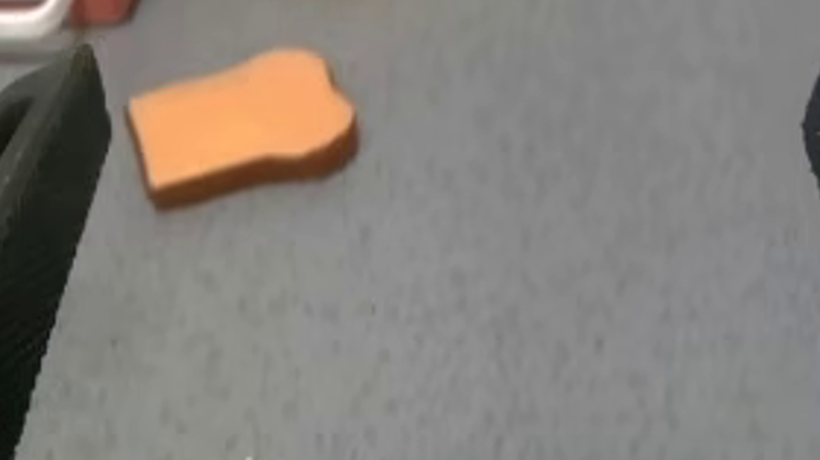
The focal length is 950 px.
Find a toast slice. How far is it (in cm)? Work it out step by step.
Position in the image: (235, 124)
Endpoints: (138, 146), (346, 99)
Span in pixels = √((346 - 138)² + (146 - 99)²) = 213 px
True span ≈ 11.6 cm
Depth = focal length × true span / span in pixels = 950 × 11.6 / 213 = 51.7 cm
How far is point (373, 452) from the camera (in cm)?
39.4
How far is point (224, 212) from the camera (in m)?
0.502
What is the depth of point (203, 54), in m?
0.608
